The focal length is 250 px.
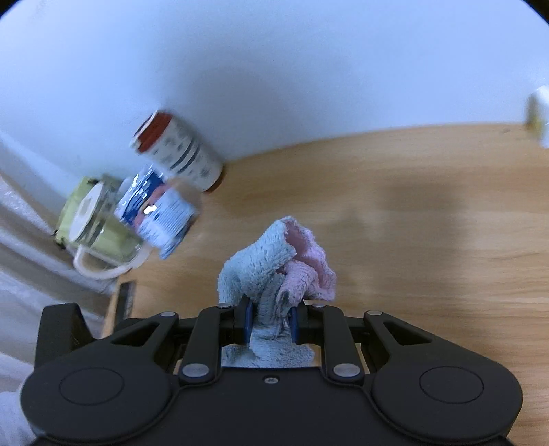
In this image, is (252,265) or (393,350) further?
(252,265)

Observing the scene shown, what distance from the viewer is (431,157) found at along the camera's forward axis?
24.9 cm

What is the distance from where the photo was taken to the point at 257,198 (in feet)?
1.277

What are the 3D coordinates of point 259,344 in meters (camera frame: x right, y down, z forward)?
(-0.006, 0.051, 0.117)

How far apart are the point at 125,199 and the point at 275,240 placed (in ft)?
1.439

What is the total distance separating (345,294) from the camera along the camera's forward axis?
25.0cm

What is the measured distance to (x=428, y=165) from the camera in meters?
0.248

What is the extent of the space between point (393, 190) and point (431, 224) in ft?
0.205

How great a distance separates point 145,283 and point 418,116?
1.872ft

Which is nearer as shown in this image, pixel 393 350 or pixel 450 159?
pixel 393 350

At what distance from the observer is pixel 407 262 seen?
8.87 inches

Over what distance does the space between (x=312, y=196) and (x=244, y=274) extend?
0.233 metres

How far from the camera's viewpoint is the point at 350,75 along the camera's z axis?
246 millimetres

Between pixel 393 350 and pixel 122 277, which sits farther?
pixel 122 277

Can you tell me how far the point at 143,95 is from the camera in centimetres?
34.5

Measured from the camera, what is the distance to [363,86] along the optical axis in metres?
0.254

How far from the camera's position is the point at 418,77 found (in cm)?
21.1

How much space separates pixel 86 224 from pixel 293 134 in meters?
0.429

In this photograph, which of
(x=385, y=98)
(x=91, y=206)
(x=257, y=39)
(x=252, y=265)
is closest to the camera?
(x=252, y=265)

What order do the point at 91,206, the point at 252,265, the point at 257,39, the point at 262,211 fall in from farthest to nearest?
the point at 91,206, the point at 262,211, the point at 257,39, the point at 252,265

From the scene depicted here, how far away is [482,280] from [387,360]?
0.198 metres

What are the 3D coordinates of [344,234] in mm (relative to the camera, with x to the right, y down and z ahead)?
(82, -8, 279)

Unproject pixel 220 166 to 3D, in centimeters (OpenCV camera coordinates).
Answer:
(-10.3, -14.9, 47.7)
